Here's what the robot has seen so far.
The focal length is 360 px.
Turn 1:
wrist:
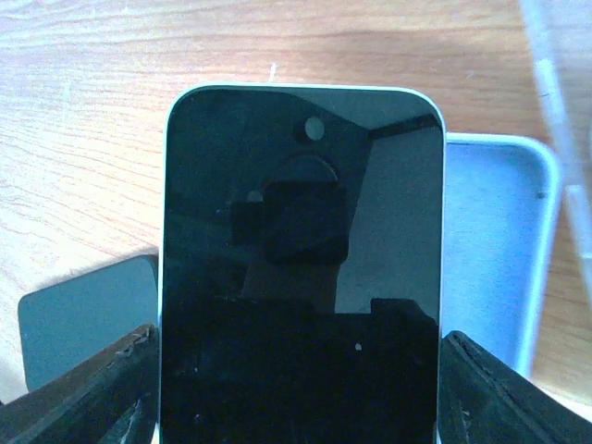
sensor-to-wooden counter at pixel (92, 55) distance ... 24.3 cm.
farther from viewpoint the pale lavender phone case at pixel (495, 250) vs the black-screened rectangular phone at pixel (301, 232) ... The pale lavender phone case.
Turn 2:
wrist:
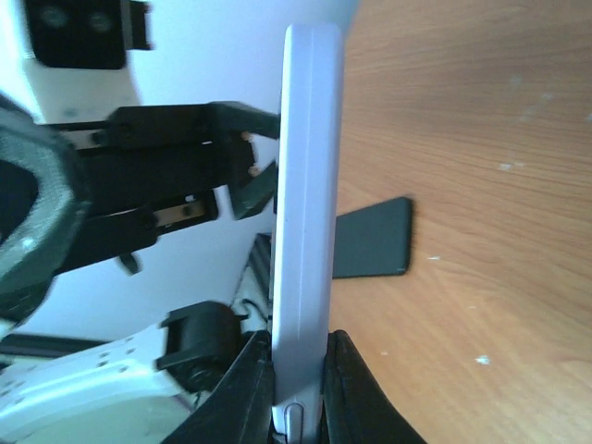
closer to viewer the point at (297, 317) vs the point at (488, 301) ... The point at (297, 317).
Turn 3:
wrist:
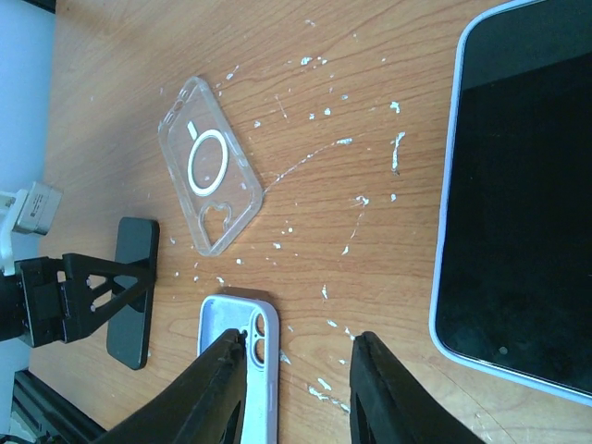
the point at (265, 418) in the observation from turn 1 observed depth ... 8.3 cm.
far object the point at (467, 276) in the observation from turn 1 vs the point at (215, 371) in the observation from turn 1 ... The point at (467, 276) in the observation from turn 1.
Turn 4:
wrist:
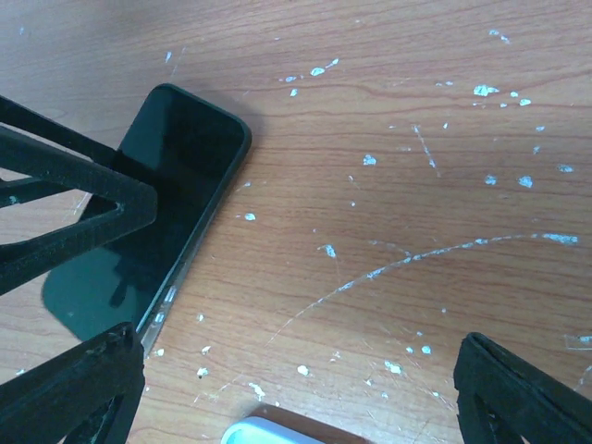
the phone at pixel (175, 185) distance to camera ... 19.4 cm.
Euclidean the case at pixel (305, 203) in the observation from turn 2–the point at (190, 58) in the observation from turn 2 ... 57.7 cm.
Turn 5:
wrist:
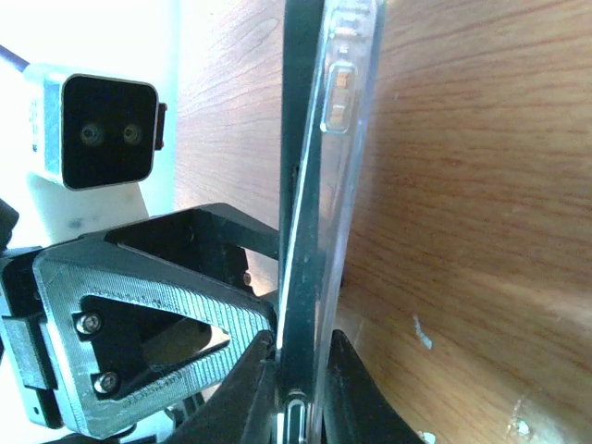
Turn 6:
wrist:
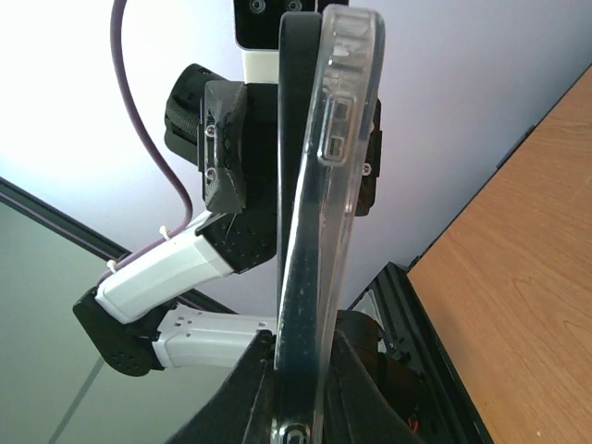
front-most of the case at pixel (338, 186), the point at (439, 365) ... The case at pixel (338, 186).
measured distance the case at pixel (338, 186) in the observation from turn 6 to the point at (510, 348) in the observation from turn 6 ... 39.3 cm.
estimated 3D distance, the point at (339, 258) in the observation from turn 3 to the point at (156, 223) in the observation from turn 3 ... 21.4 cm.
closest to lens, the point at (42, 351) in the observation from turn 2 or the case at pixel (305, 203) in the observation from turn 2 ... The case at pixel (305, 203) in the observation from turn 2.
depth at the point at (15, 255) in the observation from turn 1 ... 28.6 cm.
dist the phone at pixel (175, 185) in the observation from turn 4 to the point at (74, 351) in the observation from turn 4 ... 12.8 cm.
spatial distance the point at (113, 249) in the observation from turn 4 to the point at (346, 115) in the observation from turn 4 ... 14.5 cm.
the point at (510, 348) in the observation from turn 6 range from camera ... 36.9 cm.
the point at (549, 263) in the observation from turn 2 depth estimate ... 20.3 cm.
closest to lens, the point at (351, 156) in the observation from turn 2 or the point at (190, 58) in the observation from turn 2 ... The point at (351, 156) in the observation from turn 2.
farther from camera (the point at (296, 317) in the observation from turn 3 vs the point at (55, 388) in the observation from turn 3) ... The point at (55, 388) in the observation from turn 3.
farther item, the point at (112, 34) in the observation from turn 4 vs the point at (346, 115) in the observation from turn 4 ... The point at (112, 34) in the observation from turn 4.
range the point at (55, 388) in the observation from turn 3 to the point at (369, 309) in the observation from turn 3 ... 53.6 cm.
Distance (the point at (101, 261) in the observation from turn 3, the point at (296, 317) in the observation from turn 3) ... 17.9 cm.
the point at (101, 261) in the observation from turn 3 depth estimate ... 29.9 cm.
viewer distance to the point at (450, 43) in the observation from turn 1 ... 13.3 cm.
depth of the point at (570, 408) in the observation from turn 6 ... 29.1 cm.
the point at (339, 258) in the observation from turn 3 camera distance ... 20.9 cm.
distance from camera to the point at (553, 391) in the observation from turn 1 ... 11.4 cm.
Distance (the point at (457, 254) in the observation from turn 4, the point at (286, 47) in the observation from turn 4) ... 14.4 cm.
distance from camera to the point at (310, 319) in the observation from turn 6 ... 7.3 cm.
